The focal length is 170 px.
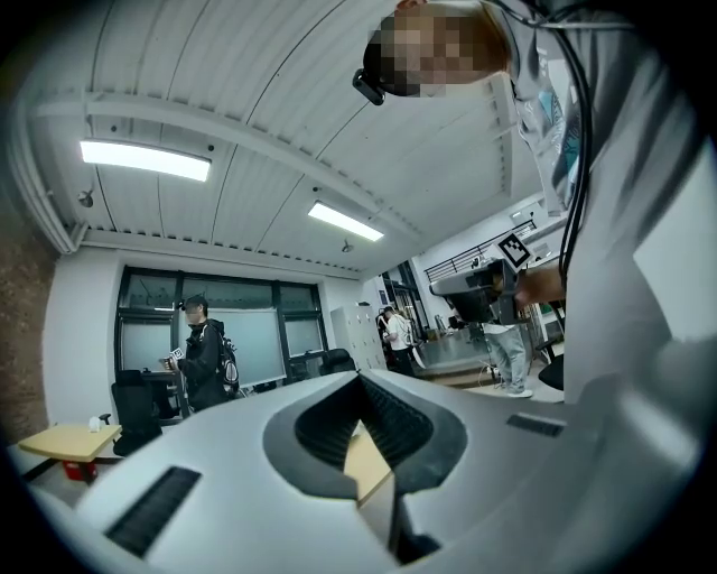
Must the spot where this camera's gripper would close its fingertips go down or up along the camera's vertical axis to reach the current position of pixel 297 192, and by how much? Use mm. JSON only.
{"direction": "up", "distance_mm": 1157}

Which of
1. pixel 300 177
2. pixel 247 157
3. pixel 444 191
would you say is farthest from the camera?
pixel 444 191

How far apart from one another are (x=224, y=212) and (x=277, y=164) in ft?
2.96

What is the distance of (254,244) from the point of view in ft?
7.71

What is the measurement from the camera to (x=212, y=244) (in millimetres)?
1974

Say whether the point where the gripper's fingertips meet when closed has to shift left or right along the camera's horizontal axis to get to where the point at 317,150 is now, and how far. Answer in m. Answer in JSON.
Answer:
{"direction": "left", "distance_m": 0.415}

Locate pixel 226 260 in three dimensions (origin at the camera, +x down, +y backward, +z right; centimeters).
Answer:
(-42.0, -232.6, -215.6)

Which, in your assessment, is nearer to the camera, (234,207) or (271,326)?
(234,207)

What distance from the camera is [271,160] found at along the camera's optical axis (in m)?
1.31

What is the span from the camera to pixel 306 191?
179.3 centimetres

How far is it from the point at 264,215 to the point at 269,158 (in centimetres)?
79.6

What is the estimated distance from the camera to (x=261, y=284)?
307.1 cm

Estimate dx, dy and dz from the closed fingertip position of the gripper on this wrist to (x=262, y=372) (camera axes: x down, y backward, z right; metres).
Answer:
(1.404, -2.324, -1.630)

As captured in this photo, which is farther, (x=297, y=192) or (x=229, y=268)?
(x=229, y=268)

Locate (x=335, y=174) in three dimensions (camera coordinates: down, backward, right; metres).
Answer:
(-1.233, -1.645, -0.259)

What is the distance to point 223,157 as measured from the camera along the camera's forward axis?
1066mm

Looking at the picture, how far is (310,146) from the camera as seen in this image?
1305 mm

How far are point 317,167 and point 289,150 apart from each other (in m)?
0.33

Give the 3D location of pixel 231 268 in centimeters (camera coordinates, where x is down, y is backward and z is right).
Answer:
(-29.1, -235.7, -207.8)

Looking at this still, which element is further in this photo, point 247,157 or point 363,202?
point 363,202

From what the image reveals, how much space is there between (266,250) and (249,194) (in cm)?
114.6

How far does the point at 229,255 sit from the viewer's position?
2314mm

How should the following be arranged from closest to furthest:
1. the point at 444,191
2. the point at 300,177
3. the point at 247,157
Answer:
1. the point at 247,157
2. the point at 300,177
3. the point at 444,191

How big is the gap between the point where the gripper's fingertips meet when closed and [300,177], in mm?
2038

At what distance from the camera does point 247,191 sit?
1504 mm

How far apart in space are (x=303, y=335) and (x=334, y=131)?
328.1 centimetres

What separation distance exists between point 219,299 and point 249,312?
0.57 metres
